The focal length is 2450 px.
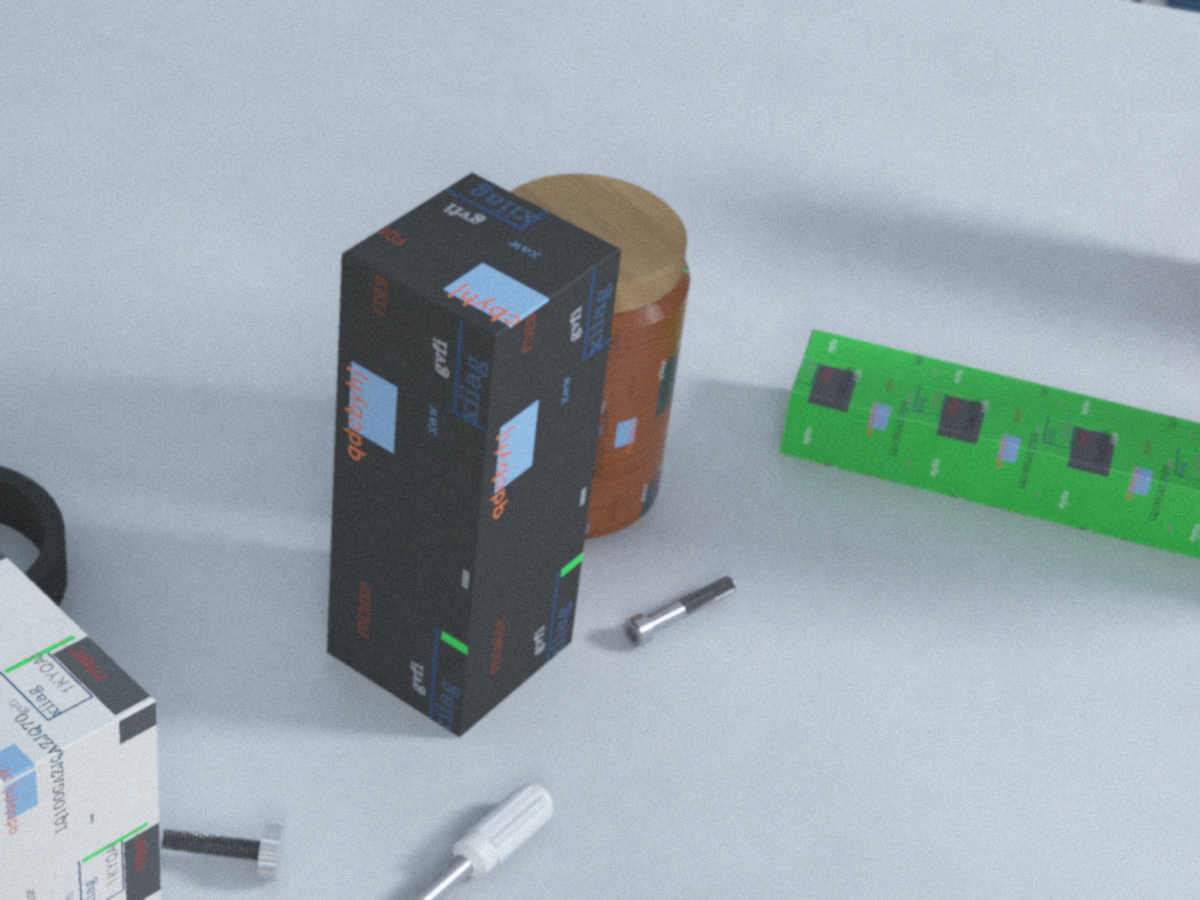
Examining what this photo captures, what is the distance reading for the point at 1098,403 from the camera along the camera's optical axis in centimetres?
106.0

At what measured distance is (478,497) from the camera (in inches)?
33.26

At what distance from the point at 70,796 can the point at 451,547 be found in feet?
0.586

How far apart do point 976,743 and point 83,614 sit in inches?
13.75

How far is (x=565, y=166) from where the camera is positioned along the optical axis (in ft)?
4.019

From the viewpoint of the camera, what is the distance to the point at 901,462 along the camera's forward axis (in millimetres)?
1053

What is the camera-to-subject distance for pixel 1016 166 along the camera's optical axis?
1266mm

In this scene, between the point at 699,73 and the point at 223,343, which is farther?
the point at 699,73

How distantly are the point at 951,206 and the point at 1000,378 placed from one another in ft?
0.619

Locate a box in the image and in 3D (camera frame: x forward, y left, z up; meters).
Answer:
(465, 446), at (0.836, 0.046, 0.001)

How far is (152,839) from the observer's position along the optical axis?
0.787 m

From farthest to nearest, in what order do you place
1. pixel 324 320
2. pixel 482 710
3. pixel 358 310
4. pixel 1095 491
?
pixel 324 320
pixel 1095 491
pixel 482 710
pixel 358 310

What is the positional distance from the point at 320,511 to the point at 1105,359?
0.382 meters

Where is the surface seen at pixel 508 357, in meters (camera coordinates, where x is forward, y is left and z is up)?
(0.813, 0.030, 0.031)

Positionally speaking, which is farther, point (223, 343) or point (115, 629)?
point (223, 343)

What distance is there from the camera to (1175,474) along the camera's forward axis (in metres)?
1.027

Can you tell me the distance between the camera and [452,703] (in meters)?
0.913

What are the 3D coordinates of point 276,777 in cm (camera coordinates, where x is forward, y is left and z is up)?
(89.8, 11.8, -12.0)
